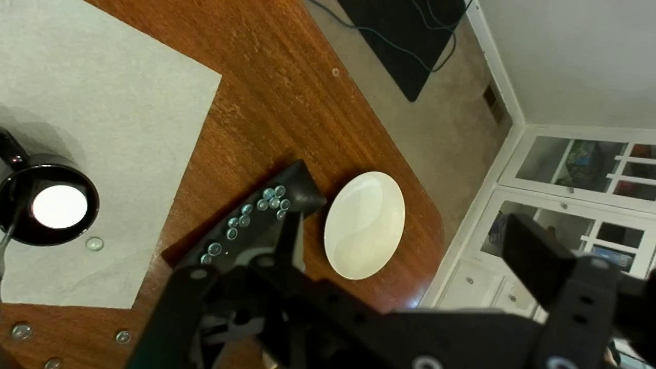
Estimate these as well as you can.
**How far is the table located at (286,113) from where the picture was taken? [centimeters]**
61.8

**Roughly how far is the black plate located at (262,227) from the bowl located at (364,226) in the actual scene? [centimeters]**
24.3

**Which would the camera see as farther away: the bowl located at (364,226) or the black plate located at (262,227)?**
bowl

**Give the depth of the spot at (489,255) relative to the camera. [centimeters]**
230.8

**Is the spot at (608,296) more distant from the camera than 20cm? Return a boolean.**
False

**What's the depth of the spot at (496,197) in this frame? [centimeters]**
251.9

